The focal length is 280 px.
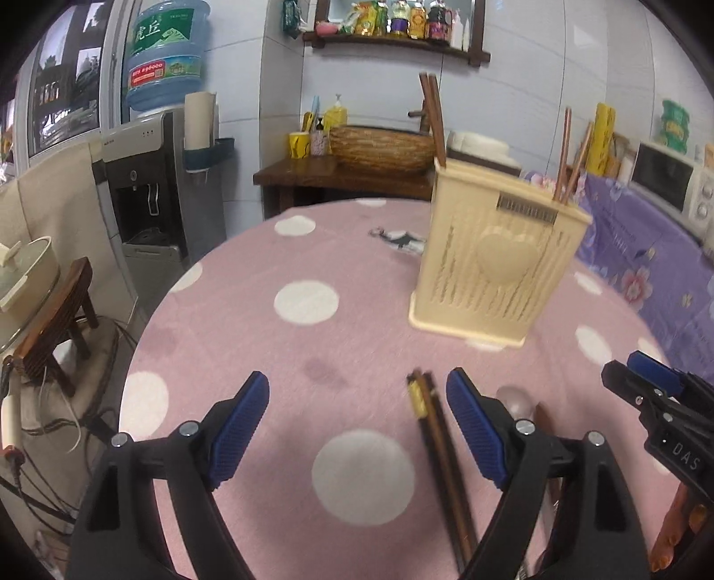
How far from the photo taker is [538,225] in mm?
176

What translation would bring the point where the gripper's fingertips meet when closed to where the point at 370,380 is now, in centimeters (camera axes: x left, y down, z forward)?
(-1.1, 3.2, 9.0)

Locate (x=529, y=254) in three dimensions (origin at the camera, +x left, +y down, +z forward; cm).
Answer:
(-14.3, -3.8, 19.3)

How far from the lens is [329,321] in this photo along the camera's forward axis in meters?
0.272

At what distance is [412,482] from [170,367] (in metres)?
0.224

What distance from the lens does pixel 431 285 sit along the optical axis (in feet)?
0.789

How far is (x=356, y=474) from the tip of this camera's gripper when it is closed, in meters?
0.086

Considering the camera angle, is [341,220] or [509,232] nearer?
[509,232]

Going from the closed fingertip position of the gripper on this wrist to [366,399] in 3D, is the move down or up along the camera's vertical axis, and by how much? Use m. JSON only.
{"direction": "down", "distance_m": 0.044}

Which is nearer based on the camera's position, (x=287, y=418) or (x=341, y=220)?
(x=287, y=418)

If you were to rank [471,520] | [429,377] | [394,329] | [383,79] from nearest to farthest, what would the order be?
[471,520] < [429,377] < [394,329] < [383,79]

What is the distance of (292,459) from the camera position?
161mm

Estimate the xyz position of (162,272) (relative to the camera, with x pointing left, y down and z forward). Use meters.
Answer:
(0.660, -0.093, 0.749)

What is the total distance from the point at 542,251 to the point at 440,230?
0.302 feet

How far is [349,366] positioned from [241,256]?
0.232 meters

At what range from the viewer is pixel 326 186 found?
764 millimetres

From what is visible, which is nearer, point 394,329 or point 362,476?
point 362,476

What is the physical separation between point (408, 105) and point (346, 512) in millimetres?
1279

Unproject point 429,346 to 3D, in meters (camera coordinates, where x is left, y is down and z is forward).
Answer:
(-0.068, 0.045, 0.254)

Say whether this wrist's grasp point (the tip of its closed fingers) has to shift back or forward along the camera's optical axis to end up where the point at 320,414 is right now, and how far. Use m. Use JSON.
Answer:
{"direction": "forward", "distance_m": 0.061}

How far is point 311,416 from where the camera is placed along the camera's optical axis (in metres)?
0.189

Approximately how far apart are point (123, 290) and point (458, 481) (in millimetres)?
1151

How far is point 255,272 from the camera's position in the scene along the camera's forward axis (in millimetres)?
328

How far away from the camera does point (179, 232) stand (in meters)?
0.692

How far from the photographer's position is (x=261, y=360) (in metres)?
0.226

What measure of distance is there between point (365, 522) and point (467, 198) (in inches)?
9.21

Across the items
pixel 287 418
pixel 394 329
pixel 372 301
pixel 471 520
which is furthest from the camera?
pixel 372 301
